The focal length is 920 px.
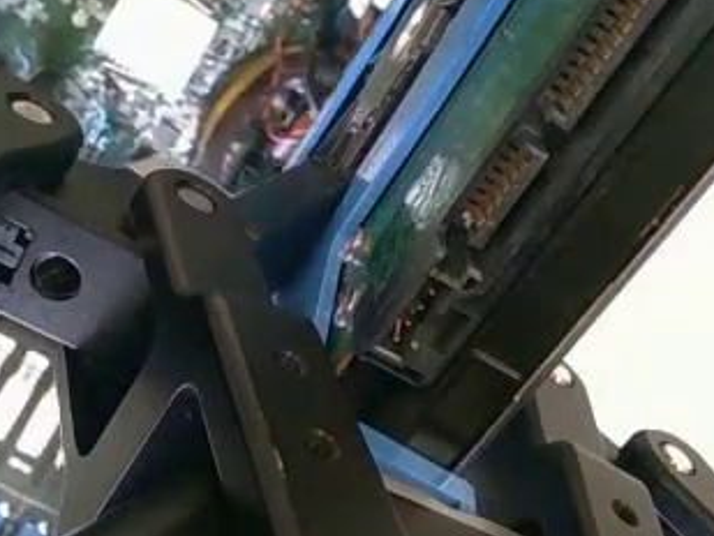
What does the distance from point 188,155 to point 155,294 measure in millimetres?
383

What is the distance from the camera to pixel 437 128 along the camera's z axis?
0.12 meters

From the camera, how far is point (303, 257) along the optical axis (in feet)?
0.45

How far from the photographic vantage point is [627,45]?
0.10m

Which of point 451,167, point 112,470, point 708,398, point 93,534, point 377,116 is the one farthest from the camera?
point 708,398

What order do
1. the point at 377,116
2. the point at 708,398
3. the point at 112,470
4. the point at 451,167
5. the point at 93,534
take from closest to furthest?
the point at 93,534 → the point at 112,470 → the point at 451,167 → the point at 377,116 → the point at 708,398

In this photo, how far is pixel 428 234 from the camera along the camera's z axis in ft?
0.38

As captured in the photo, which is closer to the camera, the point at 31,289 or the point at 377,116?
the point at 31,289

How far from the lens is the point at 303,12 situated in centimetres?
40.1

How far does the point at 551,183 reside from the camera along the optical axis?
108 millimetres

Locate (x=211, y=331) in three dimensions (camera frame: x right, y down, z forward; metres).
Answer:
(-0.014, 0.006, 0.089)

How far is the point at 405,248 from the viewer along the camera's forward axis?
0.12 m

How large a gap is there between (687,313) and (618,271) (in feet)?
1.49

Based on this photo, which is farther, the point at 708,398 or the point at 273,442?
the point at 708,398

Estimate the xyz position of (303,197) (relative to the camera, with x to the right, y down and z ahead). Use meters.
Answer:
(-0.008, -0.010, 0.135)

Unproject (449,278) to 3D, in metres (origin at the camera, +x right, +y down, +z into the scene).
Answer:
(0.011, 0.001, 0.113)

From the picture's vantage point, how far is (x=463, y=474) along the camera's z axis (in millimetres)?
122

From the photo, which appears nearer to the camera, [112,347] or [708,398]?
[112,347]

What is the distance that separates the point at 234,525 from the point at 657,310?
0.49m

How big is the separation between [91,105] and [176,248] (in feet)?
1.27

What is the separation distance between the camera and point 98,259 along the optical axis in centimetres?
10.4

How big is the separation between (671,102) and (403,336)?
0.140 ft

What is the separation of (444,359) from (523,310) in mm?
12
